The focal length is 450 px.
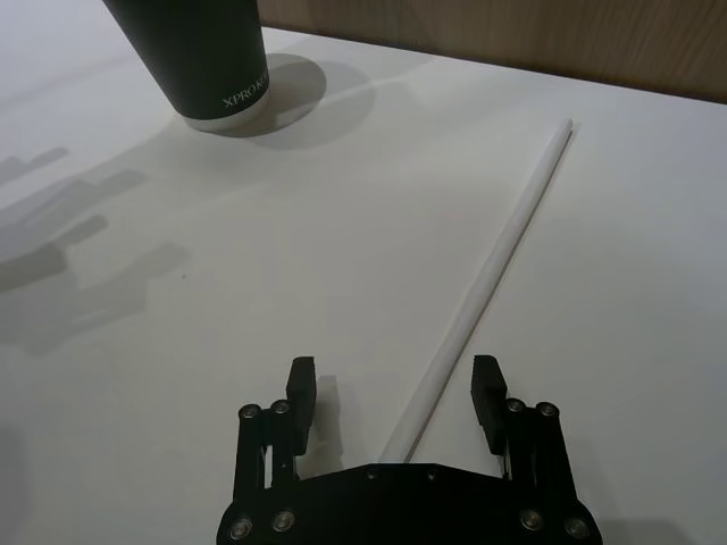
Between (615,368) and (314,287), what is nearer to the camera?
(615,368)

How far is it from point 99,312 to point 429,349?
160 millimetres

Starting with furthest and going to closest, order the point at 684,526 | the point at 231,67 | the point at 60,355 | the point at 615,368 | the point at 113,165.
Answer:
the point at 113,165, the point at 231,67, the point at 60,355, the point at 615,368, the point at 684,526

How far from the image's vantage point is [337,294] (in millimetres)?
212

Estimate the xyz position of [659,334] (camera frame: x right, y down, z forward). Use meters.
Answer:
(0.125, 0.026, 0.188)

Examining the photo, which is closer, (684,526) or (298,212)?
(684,526)

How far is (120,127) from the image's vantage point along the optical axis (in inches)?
11.78

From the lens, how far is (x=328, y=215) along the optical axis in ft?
0.79

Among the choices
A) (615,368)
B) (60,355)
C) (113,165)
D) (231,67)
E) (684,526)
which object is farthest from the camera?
(113,165)

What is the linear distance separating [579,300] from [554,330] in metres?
0.02

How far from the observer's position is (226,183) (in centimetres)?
26.0

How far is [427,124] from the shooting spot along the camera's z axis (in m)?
0.27

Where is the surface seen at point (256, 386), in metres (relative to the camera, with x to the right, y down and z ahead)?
(-0.046, 0.048, 0.189)

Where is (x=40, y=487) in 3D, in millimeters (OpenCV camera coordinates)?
(-127, 84, 172)

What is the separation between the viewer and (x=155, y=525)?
16.1cm

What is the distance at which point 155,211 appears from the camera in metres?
0.25

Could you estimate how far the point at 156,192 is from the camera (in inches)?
10.24

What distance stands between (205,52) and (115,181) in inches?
3.77

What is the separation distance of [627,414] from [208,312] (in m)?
0.18

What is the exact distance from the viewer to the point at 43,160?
28.6 cm

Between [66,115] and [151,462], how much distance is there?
26.6 cm

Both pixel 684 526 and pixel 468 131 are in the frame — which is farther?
pixel 468 131

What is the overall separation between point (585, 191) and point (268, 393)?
0.19 metres
